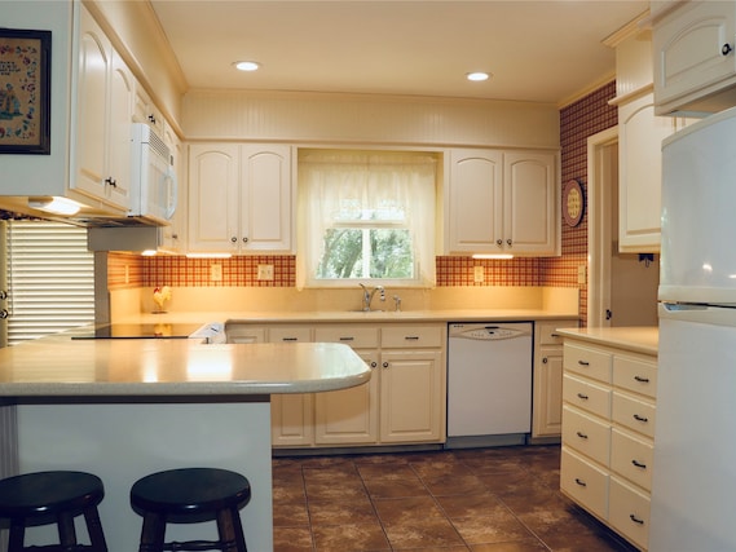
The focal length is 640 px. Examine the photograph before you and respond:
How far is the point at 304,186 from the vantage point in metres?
4.60

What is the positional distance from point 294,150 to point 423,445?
2148 mm

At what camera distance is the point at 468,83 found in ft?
13.4

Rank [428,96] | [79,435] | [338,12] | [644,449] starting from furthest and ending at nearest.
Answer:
[428,96] > [338,12] > [644,449] > [79,435]

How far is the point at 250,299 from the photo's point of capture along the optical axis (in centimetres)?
457

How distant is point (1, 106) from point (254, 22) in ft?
5.20

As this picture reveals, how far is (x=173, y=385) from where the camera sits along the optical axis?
5.42 ft

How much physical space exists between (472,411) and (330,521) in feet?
4.89

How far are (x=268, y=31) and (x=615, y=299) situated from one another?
2540 millimetres

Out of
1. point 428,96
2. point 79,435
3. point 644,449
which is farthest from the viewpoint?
point 428,96

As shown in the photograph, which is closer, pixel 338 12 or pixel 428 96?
pixel 338 12

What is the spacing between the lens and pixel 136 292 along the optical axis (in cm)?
418

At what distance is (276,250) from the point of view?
14.1 feet

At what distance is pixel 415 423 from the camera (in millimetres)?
4166

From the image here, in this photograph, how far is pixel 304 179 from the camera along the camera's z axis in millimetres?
4601

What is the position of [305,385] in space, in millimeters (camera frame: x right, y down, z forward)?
(-158, 281, 1637)

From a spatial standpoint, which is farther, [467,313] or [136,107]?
[467,313]

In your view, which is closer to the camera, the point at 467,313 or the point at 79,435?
the point at 79,435

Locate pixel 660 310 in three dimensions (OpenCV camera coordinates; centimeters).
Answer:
(95, 11, 205)

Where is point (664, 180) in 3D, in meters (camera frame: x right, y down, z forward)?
(0.96, -0.31, 2.04)

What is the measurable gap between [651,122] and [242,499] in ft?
7.84

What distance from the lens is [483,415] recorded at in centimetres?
425

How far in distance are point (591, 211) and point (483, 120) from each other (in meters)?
1.03
